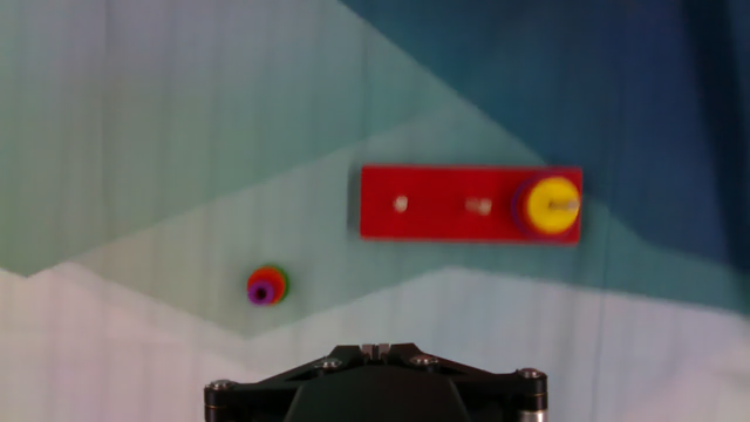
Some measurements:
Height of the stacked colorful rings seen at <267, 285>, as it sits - 2.5 cm.
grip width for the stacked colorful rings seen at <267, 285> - 3.2 cm.
